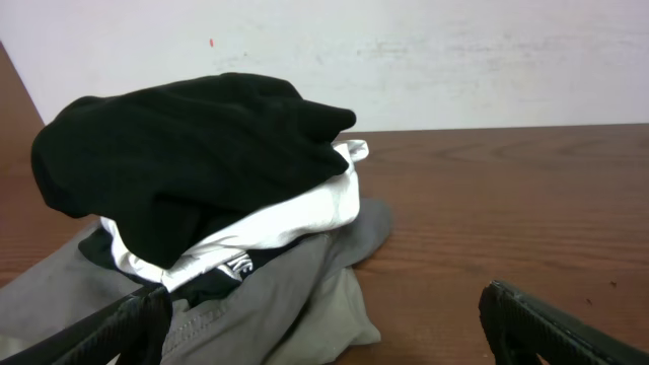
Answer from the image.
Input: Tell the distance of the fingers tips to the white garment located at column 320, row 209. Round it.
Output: 6 inches
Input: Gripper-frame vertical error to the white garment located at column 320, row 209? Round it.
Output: 2 inches down
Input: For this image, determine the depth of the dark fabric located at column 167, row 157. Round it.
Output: 7 inches
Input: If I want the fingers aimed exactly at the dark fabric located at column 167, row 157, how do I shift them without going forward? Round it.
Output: 4 inches left, 0 inches up
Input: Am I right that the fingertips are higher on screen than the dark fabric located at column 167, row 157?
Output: no
